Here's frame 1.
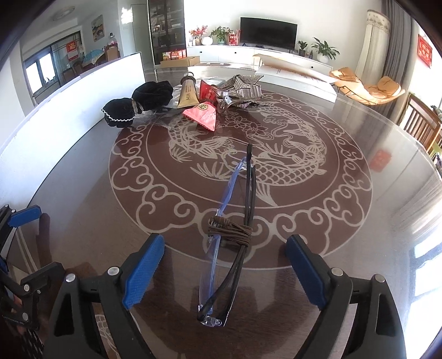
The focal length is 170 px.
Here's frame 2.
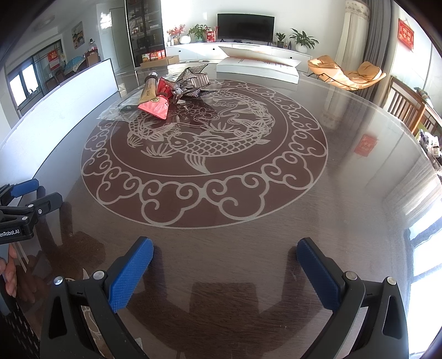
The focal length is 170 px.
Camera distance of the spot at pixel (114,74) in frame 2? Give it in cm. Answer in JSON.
{"result_cm": 29.5}
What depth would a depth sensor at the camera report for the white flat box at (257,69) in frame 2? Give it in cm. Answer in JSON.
{"result_cm": 33.2}
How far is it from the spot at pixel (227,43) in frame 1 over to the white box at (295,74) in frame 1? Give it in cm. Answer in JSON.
{"result_cm": 269.1}
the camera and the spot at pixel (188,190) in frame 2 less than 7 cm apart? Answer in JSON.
{"result": false}
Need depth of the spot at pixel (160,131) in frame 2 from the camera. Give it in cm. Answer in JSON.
{"result_cm": 19.6}
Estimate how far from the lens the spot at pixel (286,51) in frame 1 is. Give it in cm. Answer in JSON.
{"result_cm": 186.9}
